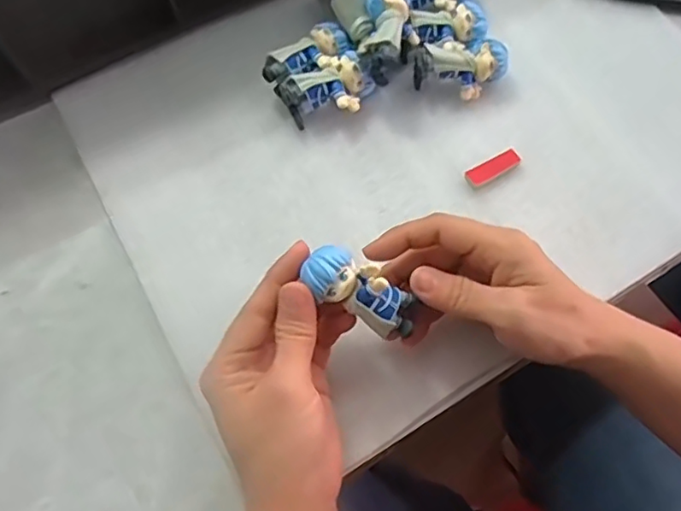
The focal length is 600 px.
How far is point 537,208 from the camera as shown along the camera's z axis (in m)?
0.37

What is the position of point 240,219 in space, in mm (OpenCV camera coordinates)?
(-61, -22, 384)

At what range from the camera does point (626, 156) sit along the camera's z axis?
38.2cm

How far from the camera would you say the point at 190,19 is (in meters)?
0.45

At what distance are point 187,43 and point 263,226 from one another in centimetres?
16.5

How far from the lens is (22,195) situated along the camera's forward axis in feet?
1.35

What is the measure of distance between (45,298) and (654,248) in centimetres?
37.1

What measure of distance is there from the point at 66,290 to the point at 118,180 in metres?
0.07

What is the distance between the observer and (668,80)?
40.4cm

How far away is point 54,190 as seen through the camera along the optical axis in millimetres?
408

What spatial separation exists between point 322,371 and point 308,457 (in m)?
0.06

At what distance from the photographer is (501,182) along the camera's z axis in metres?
0.38

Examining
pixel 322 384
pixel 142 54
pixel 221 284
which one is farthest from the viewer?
pixel 142 54

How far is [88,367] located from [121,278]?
2.14 inches

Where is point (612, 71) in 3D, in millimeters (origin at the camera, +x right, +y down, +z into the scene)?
(190, -128, 405)

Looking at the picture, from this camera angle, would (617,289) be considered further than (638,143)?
No

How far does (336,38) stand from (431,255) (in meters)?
0.18

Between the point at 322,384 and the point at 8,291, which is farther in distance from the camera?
the point at 8,291

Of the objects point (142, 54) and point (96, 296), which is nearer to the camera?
point (96, 296)

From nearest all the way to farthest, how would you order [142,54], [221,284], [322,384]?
[322,384], [221,284], [142,54]

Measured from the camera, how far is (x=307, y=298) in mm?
288

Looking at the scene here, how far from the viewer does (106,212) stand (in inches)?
15.43

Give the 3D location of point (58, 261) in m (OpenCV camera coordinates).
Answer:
(-0.170, 0.005, 0.388)
